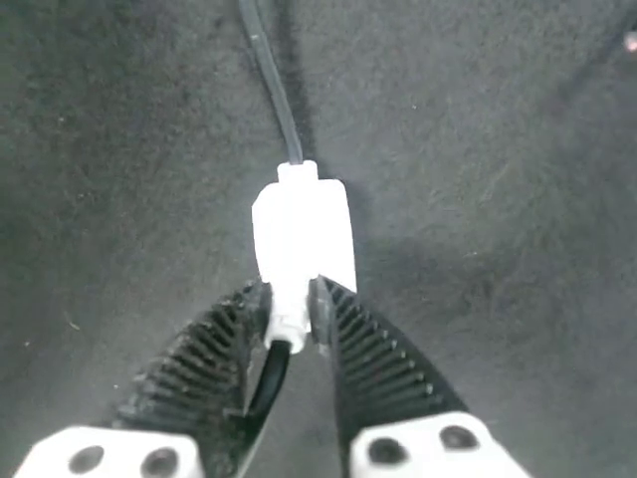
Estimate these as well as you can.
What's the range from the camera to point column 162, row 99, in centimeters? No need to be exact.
Depth: 13 cm.

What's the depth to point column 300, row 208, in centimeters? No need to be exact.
Point column 300, row 208 sits about 13 cm away.

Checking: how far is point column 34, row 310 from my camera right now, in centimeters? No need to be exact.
Estimated at 17 cm.

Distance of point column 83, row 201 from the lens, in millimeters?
Roughly 147 mm.

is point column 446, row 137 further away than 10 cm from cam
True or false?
True

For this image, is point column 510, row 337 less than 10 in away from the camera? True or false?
True

